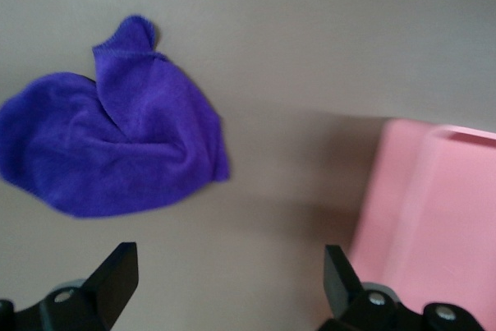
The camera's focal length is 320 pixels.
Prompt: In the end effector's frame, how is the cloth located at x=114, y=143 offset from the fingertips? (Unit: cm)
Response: In the end effector's frame, the offset from the fingertips to the cloth located at x=114, y=143 is 12.4 centimeters left, 3.5 centimeters up and 15.0 centimeters forward.

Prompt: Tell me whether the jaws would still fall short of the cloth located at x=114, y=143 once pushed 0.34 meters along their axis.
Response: No

